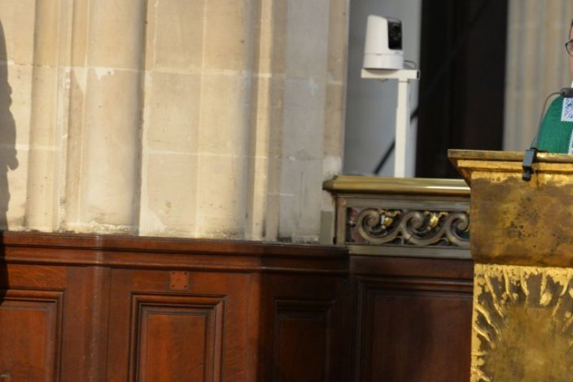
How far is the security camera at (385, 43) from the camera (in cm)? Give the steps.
Opposite edges: (381, 16), (381, 71)
True size ≈ 22.3 cm
Apparent size = 71 - 16 = 55 px
Focal length ≈ 4200 px
Depth = focal length × true size / apparent size = 4200 × 22.3 / 55 = 1702.9 cm
